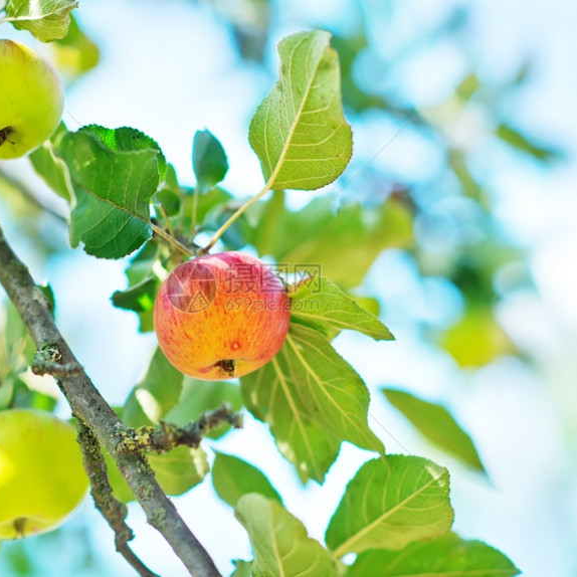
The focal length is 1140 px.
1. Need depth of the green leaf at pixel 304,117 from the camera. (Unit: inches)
20.4
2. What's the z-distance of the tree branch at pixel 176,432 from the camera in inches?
18.4
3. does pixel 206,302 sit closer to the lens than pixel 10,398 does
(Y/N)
Y
